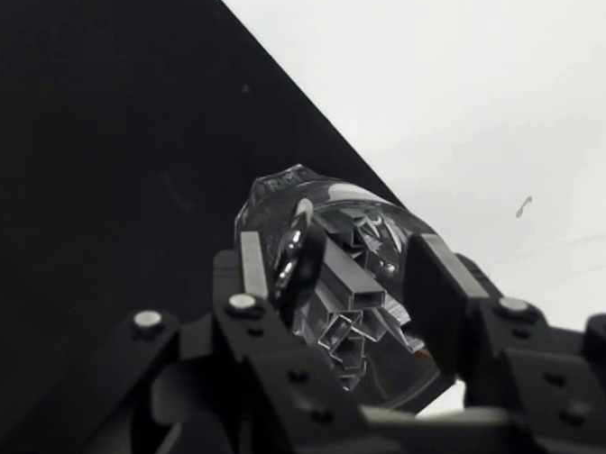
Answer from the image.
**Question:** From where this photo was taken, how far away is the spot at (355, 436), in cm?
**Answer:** 8.9

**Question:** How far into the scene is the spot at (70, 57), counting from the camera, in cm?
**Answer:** 31.0

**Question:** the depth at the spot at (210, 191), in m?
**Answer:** 0.340

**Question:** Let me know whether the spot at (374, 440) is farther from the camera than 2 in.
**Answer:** yes

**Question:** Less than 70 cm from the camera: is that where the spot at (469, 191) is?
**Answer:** yes

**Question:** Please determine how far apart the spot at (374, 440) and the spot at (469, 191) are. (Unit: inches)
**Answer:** 11.6

